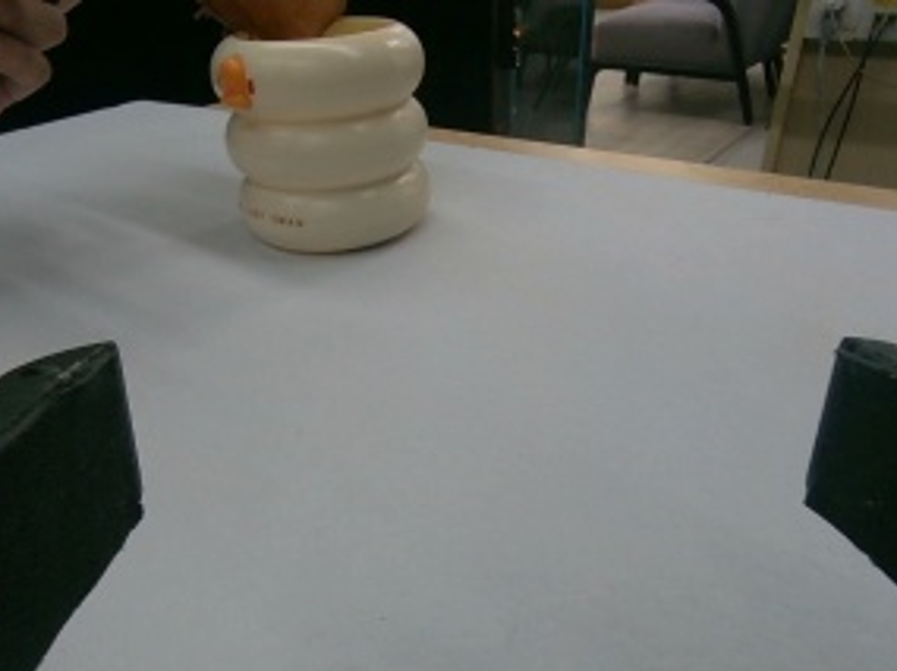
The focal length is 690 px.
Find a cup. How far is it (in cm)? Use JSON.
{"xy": [328, 133], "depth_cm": 31.6}
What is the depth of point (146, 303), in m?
0.316
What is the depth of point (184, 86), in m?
1.026
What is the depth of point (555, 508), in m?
0.196
